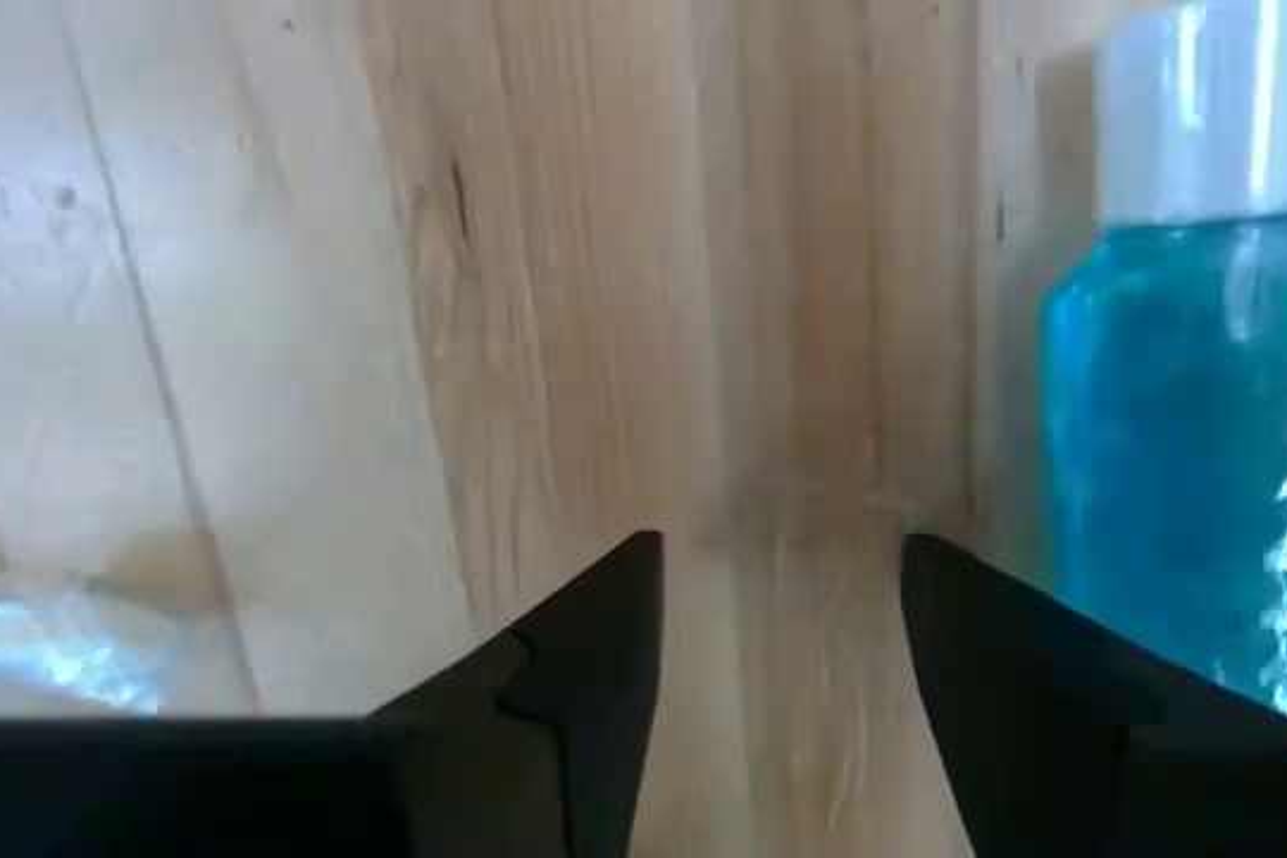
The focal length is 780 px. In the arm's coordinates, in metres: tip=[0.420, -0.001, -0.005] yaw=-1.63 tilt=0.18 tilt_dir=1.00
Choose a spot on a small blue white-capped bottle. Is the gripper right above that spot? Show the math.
Small blue white-capped bottle: at (1235, 406)
Spot straight below the gripper: (786, 552)
Gap right in the picture ≈ 0.050 m
Gap up in the picture ≈ 0.028 m
Picture right, in the arm's axes = (cos(yaw), sin(yaw)) = (cos(-1.63), sin(-1.63)) = (-0.059, -0.998)
Picture up, in the arm's axes = (-sin(yaw), cos(yaw)) = (0.998, -0.059)
Move = gap right × picture right + gap up × picture up = 0.050 × (-0.059, -0.998) + 0.028 × (0.998, -0.059) = (0.025, -0.052) m
New position = tip + move = (0.420, -0.001) + (0.025, -0.052) = (0.445, -0.053) m
Distance to move = √(0.025² + (-0.052)²) = 0.058 m
Lined up (within 0.02 m)? 0.058 ≥ 0.02, so no
